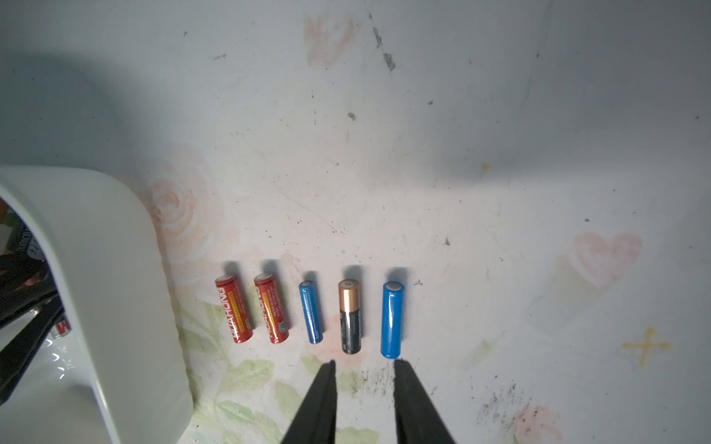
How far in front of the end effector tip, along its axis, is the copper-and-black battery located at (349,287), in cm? about 6.6 centimeters
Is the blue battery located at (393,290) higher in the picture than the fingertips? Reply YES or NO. YES
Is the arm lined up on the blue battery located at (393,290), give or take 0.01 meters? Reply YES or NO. NO
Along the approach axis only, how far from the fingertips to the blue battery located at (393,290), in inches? about 2.5 inches
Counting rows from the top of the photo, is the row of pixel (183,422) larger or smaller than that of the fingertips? larger
